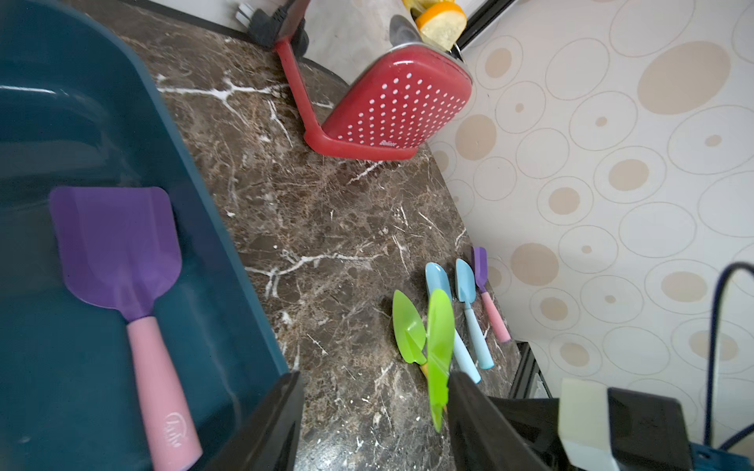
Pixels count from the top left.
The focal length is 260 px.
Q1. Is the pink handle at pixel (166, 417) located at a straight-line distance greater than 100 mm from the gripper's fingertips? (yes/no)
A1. yes

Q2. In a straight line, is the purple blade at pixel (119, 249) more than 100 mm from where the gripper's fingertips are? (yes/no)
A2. yes

